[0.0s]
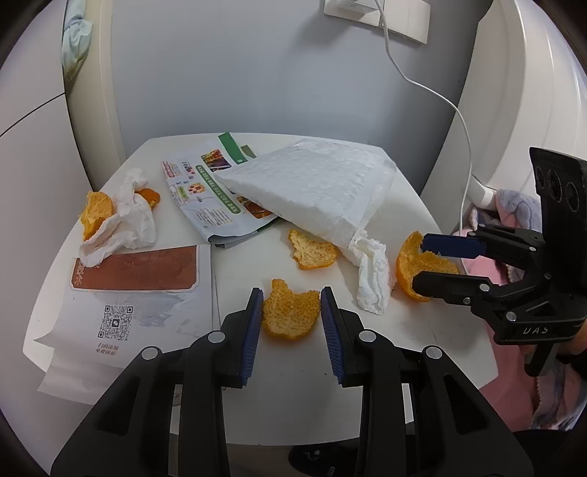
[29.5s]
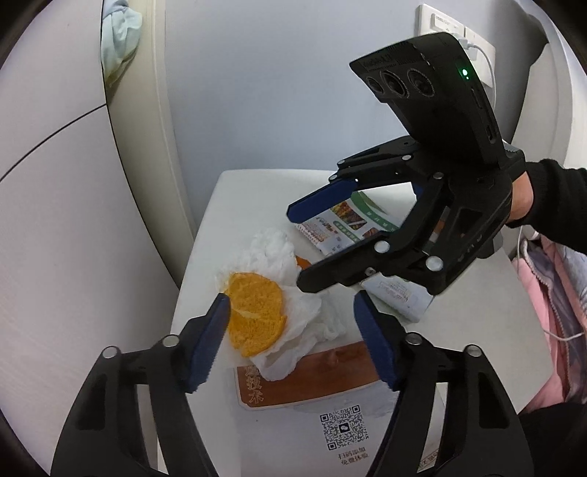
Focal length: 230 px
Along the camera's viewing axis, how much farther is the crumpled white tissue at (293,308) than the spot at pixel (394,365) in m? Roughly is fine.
0.07 m
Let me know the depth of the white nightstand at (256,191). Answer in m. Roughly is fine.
0.25 m
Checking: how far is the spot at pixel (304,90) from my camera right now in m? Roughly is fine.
0.24 m
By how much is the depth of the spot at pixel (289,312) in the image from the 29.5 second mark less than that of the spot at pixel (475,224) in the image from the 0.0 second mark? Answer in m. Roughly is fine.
0.12 m
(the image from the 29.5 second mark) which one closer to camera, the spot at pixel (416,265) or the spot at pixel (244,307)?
The spot at pixel (416,265)
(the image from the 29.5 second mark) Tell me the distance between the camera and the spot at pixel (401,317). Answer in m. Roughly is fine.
0.15 m
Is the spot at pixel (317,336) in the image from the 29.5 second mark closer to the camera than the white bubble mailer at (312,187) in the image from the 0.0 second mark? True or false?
True
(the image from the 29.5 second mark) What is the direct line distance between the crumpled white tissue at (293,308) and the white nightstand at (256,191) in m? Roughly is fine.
0.16 m
